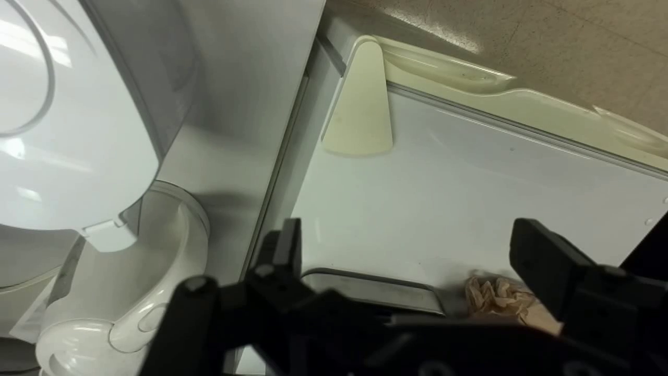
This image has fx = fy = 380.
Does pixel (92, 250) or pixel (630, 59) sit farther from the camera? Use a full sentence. Of pixel (92, 250) and pixel (630, 59), the more remote from the camera is pixel (630, 59).
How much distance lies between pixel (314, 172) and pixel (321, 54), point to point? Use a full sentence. Pixel (314, 172) and pixel (321, 54) are 15.7 cm apart.
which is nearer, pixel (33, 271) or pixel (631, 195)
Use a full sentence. In the comparison between pixel (33, 271) and pixel (631, 195), the closer to the camera is pixel (631, 195).
